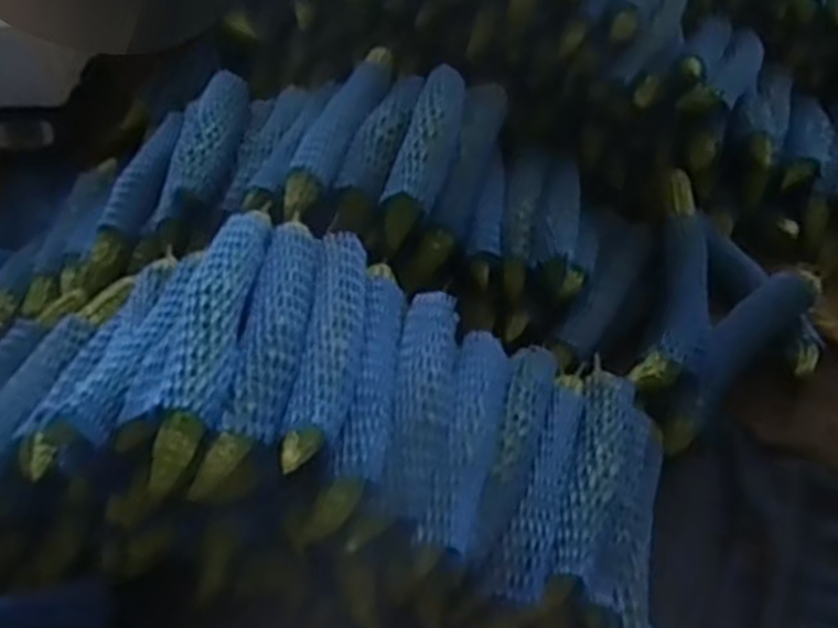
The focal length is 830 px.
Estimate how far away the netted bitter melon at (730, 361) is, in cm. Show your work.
Edge pixels: (811, 275), (664, 441)
Actual span ≈ 26.6 cm
Span in the image = sqrt((811 - 664)^2 + (441 - 275)^2) = 222 px
Depth = focal length * actual span / span in the image = 830 * 26.6 / 222 = 99.5 cm
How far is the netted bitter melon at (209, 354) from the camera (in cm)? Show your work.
Edge pixels: (239, 213), (162, 497)
Actual span ≈ 26.0 cm
Span in the image = sqrt((239 - 162)^2 + (497 - 213)^2) = 294 px
Depth = focal length * actual span / span in the image = 830 * 26.0 / 294 = 73.4 cm
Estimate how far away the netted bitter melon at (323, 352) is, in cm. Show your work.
Edge pixels: (349, 232), (295, 469)
Actual span ≈ 22.4 cm
Span in the image = sqrt((349 - 295)^2 + (469 - 232)^2) = 243 px
Depth = focal length * actual span / span in the image = 830 * 22.4 / 243 = 76.5 cm
